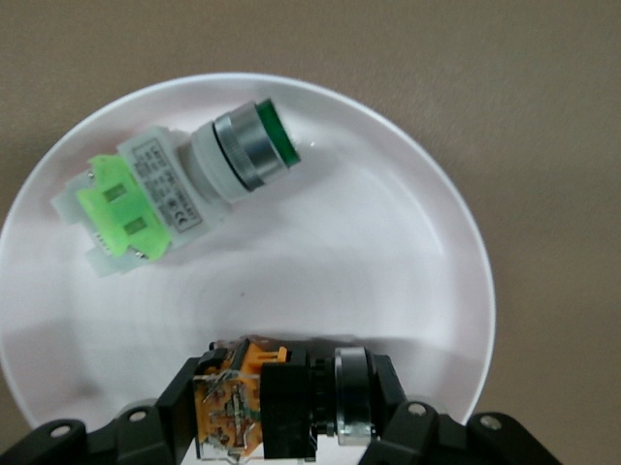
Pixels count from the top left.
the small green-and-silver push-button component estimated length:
74 millimetres
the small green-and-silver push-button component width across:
36 millimetres
